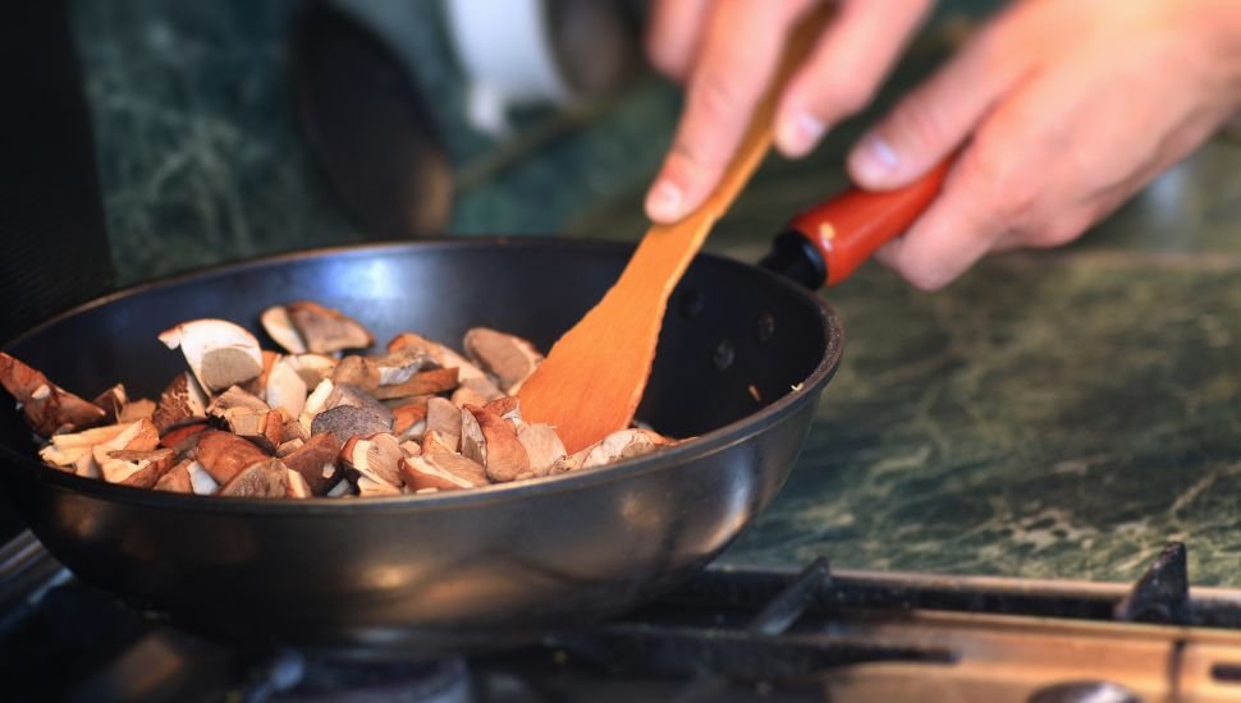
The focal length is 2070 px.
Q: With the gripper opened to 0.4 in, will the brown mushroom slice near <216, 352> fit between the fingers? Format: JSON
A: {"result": false}
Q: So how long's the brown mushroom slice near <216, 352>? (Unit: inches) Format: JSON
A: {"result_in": 1.4}
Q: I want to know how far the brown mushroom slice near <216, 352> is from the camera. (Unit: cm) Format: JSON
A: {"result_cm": 68.4}
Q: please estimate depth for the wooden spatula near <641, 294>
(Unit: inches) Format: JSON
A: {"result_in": 28.3}
